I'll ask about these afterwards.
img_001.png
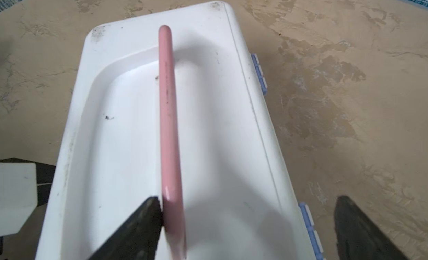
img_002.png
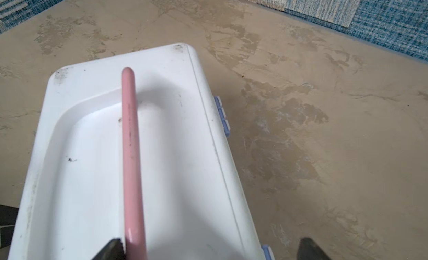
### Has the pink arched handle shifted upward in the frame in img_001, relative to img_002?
yes

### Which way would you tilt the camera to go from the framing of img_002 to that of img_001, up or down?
down

